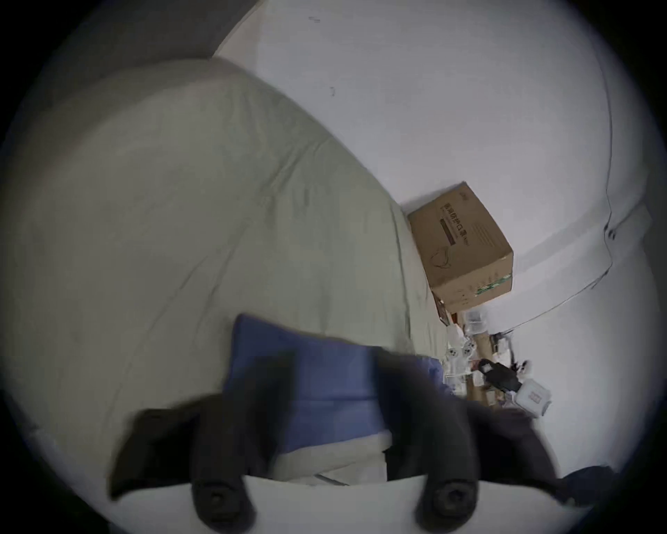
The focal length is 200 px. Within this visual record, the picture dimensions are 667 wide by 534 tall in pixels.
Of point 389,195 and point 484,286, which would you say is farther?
point 389,195

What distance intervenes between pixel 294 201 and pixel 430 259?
3.102ft

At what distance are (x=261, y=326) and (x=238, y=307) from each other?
0.034 meters

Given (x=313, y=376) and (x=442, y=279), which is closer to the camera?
(x=313, y=376)

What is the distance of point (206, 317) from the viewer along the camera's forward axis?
6.59 inches

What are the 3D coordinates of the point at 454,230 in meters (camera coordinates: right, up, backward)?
(0.706, 0.219, -1.011)

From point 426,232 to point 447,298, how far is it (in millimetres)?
427

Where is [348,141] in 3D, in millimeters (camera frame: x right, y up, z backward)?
(74, 657, -890)

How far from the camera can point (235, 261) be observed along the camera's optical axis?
219 millimetres

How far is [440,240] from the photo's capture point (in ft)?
3.462

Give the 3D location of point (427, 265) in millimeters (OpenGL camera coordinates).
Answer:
(536, 15, -1054)

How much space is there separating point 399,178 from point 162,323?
1.246 m

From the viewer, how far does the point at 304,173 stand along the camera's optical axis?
0.440 meters

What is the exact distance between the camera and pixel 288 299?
0.257m

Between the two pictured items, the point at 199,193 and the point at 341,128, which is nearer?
the point at 199,193

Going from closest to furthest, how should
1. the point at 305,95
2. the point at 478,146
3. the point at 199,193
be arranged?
the point at 199,193 < the point at 305,95 < the point at 478,146

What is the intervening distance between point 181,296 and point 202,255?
0.053 metres

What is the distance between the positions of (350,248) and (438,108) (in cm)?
95.0

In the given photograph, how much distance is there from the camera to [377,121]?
0.795 metres

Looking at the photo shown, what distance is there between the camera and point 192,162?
21.3cm

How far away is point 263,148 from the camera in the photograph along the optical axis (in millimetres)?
358

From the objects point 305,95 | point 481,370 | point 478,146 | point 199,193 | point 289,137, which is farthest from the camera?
point 478,146

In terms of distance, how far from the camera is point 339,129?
837mm
